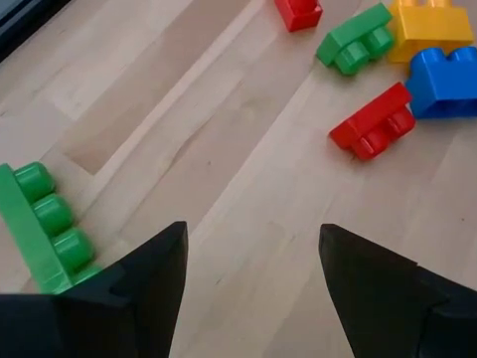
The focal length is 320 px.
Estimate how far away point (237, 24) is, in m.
0.319
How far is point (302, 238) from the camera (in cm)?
25.6
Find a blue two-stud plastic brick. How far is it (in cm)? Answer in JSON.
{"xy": [455, 85], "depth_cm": 26.9}
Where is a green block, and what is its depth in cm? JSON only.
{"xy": [53, 243], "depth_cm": 22.3}
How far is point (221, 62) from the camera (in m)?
0.305
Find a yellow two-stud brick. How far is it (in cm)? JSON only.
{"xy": [430, 25], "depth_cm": 28.8}
